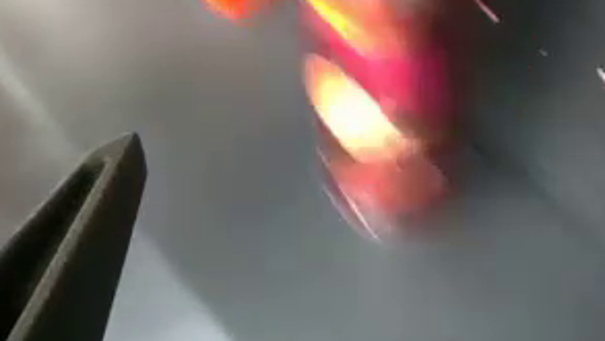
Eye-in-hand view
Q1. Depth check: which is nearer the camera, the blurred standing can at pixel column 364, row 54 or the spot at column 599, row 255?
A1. The blurred standing can at pixel column 364, row 54 is nearer the lens.

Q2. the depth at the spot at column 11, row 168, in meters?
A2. About 0.380 m.

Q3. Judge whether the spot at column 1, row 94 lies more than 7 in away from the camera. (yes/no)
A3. Yes

